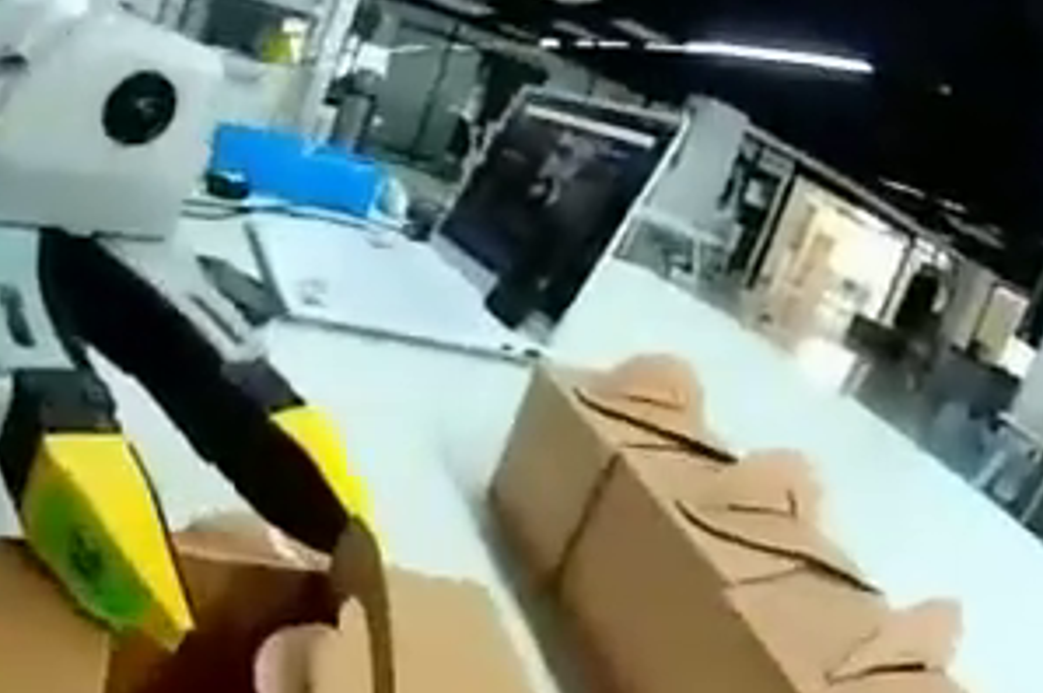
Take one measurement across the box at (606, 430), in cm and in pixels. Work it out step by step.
True size ≈ 13.3 cm
Edge pixels: (490, 509), (693, 372)
Size in pixels = √((693 − 490)² + (509 − 372)²) = 245 px
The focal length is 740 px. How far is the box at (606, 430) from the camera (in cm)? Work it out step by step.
Depth = focal length × true size / size in pixels = 740 × 13.3 / 245 = 40.2 cm
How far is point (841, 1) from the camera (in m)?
3.343
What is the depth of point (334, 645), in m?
0.155
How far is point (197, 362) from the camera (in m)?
0.198
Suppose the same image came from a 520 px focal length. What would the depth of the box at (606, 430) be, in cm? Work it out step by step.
Depth = focal length × true size / size in pixels = 520 × 13.3 / 245 = 28.2 cm
